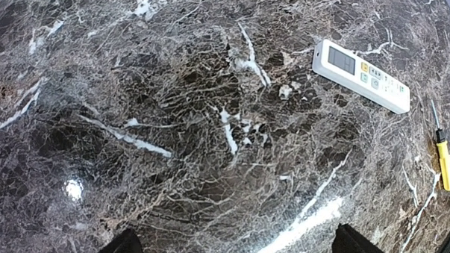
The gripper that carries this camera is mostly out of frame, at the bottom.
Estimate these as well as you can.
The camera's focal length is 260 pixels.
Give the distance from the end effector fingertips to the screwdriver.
Approx. 0.374 metres.
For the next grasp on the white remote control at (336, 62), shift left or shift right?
Right.
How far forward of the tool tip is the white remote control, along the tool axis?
Approx. 0.187 metres.
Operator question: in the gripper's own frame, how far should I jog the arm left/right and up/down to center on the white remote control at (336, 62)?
Right by 0.105 metres and up by 0.028 metres.
